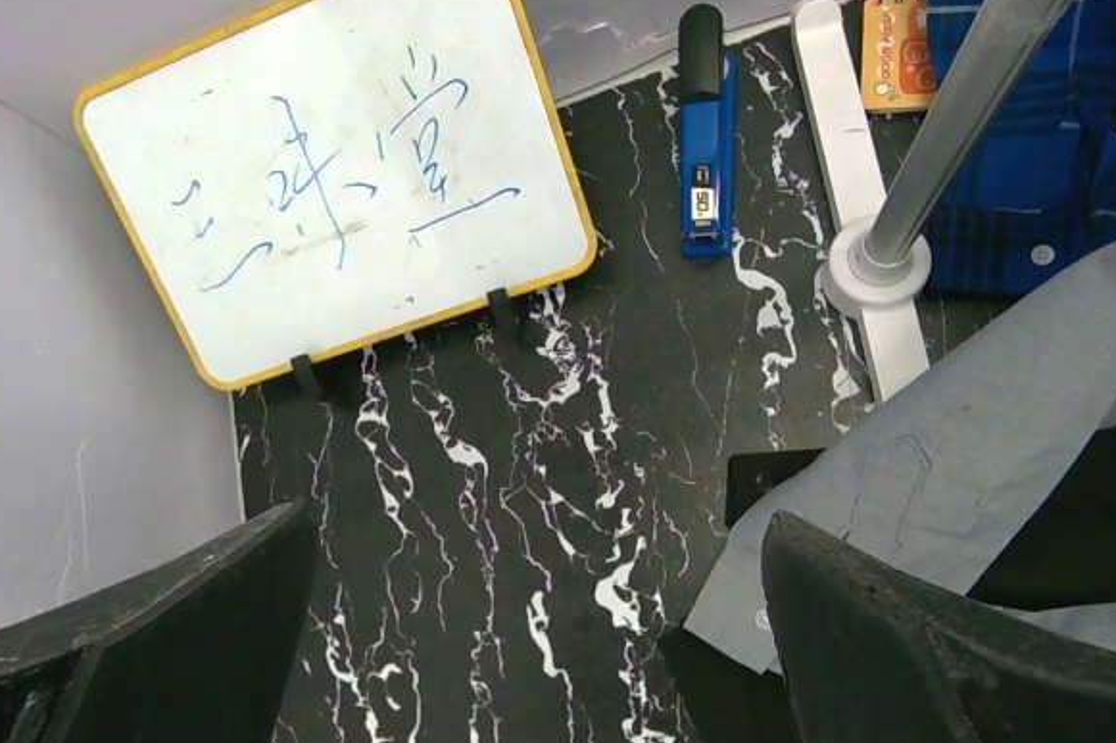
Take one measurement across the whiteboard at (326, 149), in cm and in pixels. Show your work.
Actual size ≈ 21.0 cm
Edge pixels: (278, 4), (389, 335)
Apparent size = √((389 − 278)² + (335 − 4)²) = 349 px
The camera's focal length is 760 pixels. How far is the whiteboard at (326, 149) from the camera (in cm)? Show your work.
Distance = focal length × actual size ÷ apparent size = 760 × 21.0 ÷ 349 = 45.7 cm
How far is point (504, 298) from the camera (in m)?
0.484
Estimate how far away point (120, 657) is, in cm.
8.2
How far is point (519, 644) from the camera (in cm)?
47.4
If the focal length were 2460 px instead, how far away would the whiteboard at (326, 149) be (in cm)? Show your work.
Distance = focal length × actual size ÷ apparent size = 2460 × 21.0 ÷ 349 = 148.0 cm
